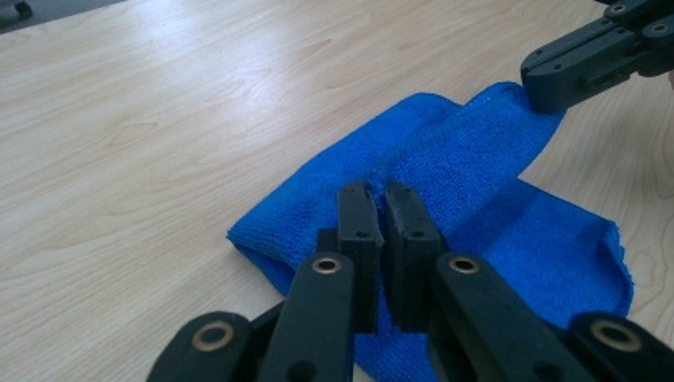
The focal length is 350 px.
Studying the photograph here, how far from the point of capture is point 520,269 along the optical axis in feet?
0.59

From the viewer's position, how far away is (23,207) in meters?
0.19

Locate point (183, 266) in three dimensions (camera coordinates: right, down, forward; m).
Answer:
(-0.076, 0.038, 0.174)

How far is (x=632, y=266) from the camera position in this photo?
18.9cm

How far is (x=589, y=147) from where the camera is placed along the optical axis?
0.25m

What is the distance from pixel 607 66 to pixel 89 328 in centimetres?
24.9

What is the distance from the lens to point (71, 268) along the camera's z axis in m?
0.17

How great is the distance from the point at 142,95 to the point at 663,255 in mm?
348

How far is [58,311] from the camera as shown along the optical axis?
0.16 meters

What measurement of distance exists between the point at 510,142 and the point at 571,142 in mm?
136

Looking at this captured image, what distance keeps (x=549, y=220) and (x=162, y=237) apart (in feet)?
0.70

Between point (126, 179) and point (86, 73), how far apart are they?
12.6cm

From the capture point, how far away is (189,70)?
10.96 inches

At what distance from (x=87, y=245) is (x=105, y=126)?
0.308ft

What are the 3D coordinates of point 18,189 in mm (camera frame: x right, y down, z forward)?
(-179, -1, 197)

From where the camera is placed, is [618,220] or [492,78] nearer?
[618,220]

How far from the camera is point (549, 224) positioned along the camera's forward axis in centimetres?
19.8

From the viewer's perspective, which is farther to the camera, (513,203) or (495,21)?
(495,21)

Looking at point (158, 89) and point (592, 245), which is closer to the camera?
point (592, 245)

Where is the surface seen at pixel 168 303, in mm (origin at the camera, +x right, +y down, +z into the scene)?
(-78, 52, 162)

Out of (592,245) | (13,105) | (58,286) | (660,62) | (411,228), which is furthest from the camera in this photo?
(13,105)

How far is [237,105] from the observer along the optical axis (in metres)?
0.25

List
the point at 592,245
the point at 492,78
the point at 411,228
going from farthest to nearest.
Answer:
the point at 492,78 → the point at 592,245 → the point at 411,228
